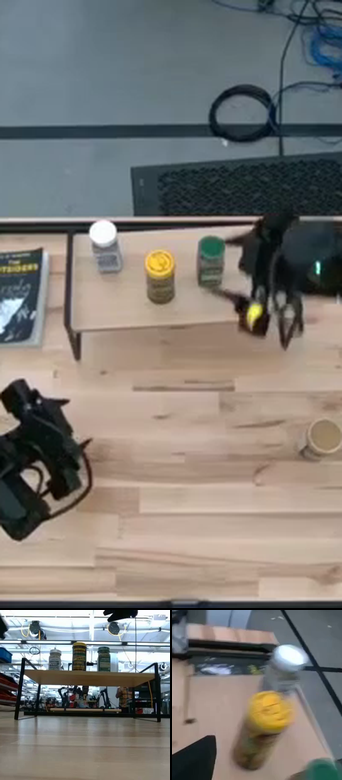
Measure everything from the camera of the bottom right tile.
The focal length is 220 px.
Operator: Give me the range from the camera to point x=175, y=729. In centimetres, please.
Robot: approx. 46.7 cm
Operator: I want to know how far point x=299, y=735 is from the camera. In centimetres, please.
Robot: approx. 35.1 cm
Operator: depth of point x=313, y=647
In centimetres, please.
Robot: approx. 236.6 cm
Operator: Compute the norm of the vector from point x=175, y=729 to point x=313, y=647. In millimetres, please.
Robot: approx. 2142 mm
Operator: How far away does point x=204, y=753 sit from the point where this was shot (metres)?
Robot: approx. 0.088 m
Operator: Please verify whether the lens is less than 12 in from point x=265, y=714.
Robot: yes
